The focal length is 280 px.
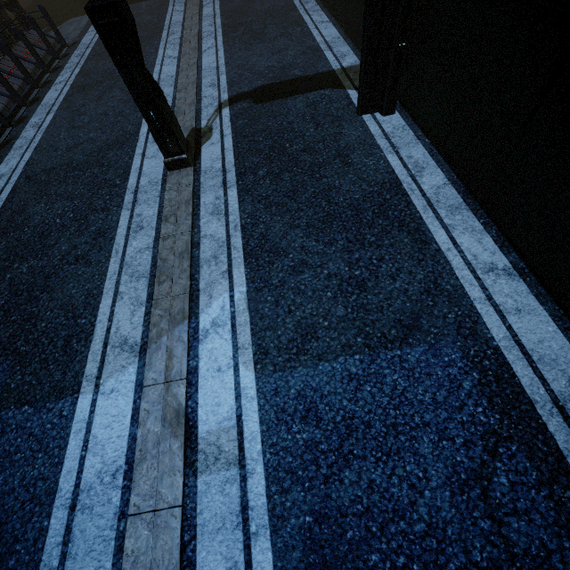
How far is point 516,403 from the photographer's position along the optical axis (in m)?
2.91

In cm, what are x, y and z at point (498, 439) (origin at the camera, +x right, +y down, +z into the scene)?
(207, 150, 277)

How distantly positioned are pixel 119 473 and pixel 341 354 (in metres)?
2.76

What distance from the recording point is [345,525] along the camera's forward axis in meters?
2.58

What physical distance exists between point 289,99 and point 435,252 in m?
5.27

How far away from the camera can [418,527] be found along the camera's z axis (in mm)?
2508

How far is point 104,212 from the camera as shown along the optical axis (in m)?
5.45

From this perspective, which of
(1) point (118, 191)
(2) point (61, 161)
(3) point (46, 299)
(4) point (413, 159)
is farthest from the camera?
(2) point (61, 161)

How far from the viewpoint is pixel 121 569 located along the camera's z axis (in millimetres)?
2643

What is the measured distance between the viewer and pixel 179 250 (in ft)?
15.2

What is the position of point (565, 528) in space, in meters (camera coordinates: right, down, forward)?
(2.34, 2.04, 2.38)

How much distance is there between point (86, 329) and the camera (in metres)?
4.09

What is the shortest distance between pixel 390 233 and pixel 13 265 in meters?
6.39

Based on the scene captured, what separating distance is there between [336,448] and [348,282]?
2.01m

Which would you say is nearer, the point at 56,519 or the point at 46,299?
the point at 56,519

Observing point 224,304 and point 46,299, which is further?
point 46,299

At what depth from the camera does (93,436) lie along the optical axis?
329cm

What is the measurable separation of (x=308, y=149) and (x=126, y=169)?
393 centimetres

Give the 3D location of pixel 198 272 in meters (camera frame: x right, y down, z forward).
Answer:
(-1.34, -0.20, 4.41)

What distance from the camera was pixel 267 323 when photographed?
375cm

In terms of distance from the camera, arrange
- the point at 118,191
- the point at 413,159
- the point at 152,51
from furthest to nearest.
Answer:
1. the point at 152,51
2. the point at 118,191
3. the point at 413,159

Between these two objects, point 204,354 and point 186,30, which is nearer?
point 204,354

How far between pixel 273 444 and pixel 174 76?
1017 centimetres
